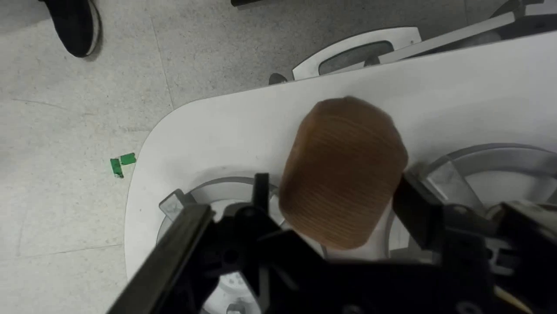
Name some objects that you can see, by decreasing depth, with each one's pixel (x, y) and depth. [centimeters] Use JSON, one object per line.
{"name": "green tape piece", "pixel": [115, 163], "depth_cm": 78.2}
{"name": "green tape piece", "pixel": [129, 158], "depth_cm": 77.2}
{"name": "black shoe", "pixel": [77, 23], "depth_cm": 69.2}
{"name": "white chair", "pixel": [398, 38], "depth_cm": 31.2}

